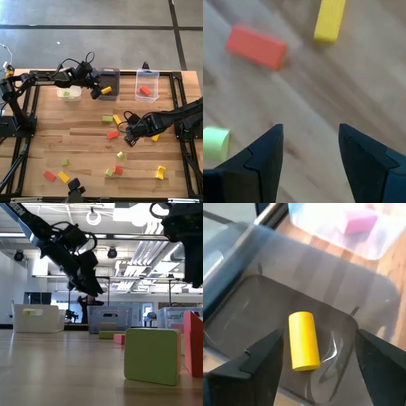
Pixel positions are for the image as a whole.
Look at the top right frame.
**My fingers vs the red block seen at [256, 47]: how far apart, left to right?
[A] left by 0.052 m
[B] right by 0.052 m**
A

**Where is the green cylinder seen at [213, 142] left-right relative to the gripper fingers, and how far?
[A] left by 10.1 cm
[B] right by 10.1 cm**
A

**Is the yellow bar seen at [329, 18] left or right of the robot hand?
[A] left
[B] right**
B

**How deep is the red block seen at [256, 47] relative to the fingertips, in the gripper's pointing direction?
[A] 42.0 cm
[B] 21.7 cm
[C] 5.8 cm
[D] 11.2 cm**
D

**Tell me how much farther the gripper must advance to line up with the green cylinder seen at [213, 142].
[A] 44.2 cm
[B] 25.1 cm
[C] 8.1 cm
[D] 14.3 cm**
C

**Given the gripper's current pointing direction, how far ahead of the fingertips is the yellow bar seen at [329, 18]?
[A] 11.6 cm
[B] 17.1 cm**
A

